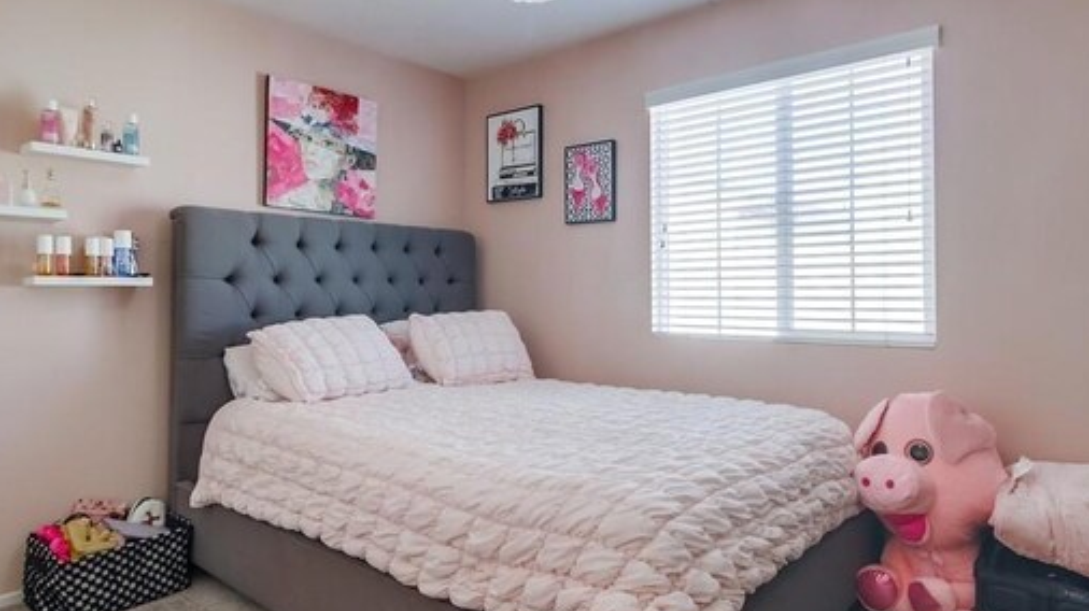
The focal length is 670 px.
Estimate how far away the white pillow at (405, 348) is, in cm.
296.3
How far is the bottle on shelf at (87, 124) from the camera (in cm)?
231.1
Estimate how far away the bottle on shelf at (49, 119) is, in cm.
221.9
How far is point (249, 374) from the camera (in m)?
2.492
